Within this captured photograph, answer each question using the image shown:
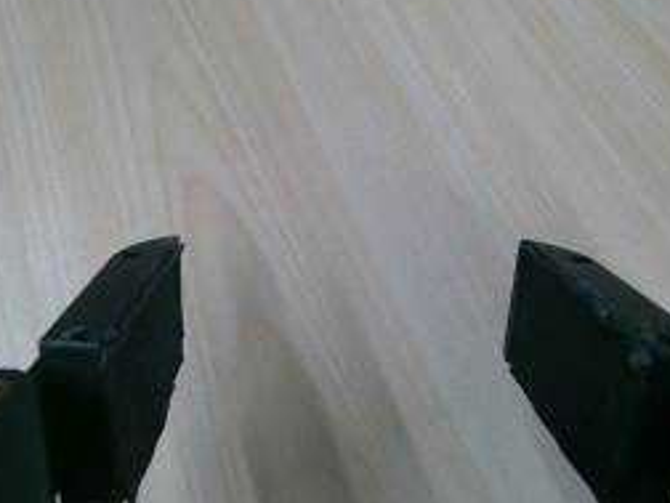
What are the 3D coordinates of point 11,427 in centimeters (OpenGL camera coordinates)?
(-3.4, -1.8, -5.8)

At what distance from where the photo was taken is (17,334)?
5.48 inches

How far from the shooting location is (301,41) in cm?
18.3

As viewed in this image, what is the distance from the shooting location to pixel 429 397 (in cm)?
14.3

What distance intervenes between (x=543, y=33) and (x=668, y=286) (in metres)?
0.089

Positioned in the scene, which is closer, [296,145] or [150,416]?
[150,416]

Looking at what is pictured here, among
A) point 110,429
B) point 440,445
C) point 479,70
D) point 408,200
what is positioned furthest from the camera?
point 479,70

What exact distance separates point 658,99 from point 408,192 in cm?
8.8

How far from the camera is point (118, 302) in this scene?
0.076 meters

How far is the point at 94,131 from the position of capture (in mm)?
163

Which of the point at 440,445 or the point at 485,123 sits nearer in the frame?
the point at 440,445

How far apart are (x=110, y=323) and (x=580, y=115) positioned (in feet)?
0.521

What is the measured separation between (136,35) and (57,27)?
0.026 meters

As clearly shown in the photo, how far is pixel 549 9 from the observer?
197 mm

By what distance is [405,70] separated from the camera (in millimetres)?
182

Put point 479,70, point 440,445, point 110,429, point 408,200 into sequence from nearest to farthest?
1. point 110,429
2. point 440,445
3. point 408,200
4. point 479,70

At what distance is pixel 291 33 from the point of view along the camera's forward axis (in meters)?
0.184

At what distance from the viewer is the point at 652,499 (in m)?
0.076

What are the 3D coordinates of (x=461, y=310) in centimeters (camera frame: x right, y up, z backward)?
(3.2, -1.5, -15.3)

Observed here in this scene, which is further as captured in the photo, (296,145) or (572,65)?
(572,65)

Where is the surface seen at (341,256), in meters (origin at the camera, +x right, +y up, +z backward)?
(0.002, -0.001, -0.155)

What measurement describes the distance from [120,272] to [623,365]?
0.224ft

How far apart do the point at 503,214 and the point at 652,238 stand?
0.041 m
